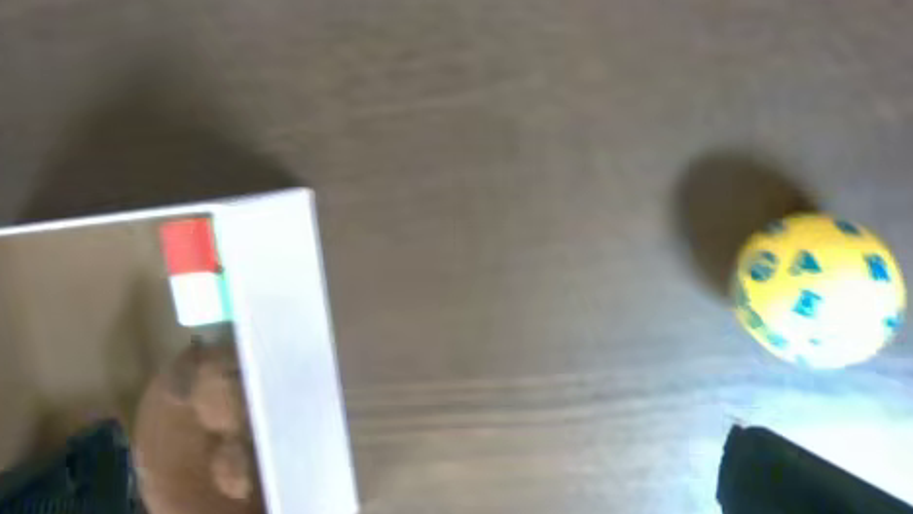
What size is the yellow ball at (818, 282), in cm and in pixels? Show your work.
Physical size ≈ 6.5 cm
Edges: (818, 215), (818, 367)
Apparent size = 367 - 215 = 152 px
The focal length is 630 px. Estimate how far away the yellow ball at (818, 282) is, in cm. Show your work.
Depth = focal length * physical size / apparent size = 630 * 6.5 / 152 = 26.9 cm
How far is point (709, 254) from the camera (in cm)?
31.9
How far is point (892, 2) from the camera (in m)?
0.296
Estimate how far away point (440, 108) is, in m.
0.328
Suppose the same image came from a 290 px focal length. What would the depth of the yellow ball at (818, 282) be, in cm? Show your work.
Depth = focal length * physical size / apparent size = 290 * 6.5 / 152 = 12.4 cm
